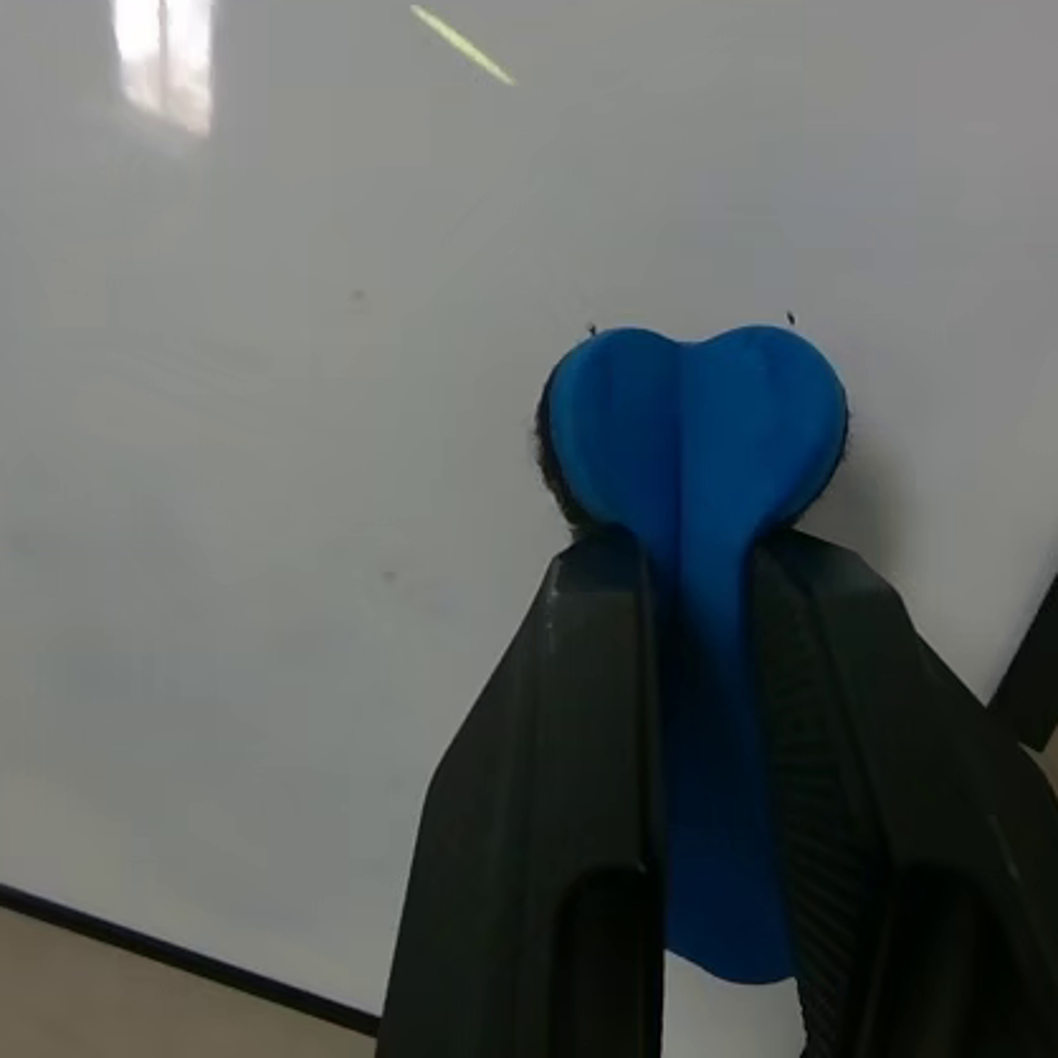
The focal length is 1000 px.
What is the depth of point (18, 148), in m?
0.122
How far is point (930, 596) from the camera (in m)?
0.128
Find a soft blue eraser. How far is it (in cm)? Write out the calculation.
Position in the image: (694, 436)
Edges: (693, 342), (693, 963)
Size in pixels = 963 - 342 = 621 px
Physical size: about 6.2 cm
Distance from the camera = focal length * physical size / size in pixels = 1000 * 6.2 / 621 = 10.0 cm
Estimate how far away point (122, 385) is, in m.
0.130
